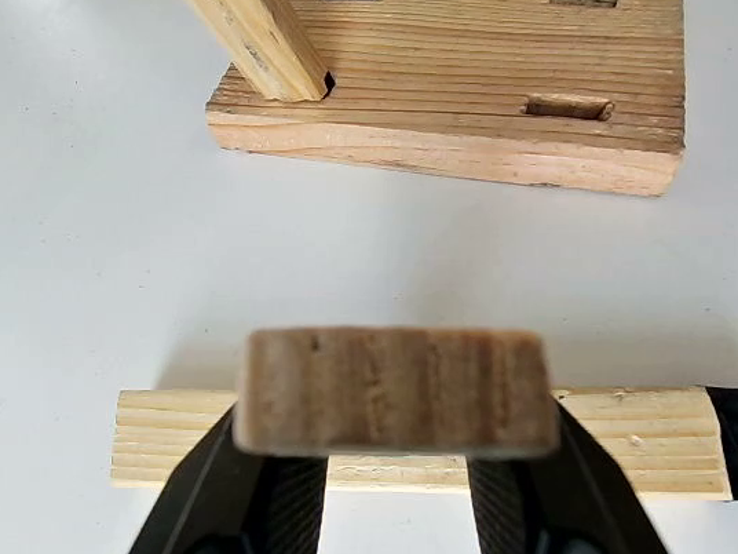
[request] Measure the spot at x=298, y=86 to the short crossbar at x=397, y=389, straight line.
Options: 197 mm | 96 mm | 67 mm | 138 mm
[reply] 197 mm
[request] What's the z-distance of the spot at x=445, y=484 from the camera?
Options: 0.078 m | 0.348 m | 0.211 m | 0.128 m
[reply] 0.128 m
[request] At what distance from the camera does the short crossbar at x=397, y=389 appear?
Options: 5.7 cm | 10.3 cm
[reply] 5.7 cm
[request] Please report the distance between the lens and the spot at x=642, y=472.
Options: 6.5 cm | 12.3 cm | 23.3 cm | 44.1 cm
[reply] 12.3 cm
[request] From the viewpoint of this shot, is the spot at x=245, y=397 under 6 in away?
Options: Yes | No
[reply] Yes
